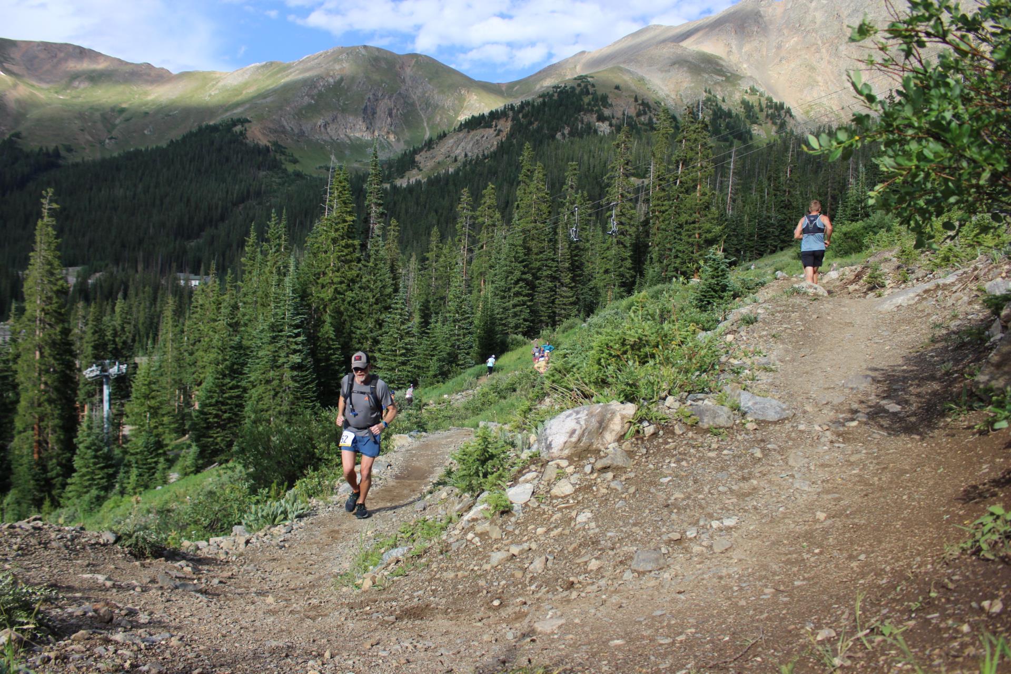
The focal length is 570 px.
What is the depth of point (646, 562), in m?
4.820
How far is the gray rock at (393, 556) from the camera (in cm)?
648.4
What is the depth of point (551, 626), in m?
4.188
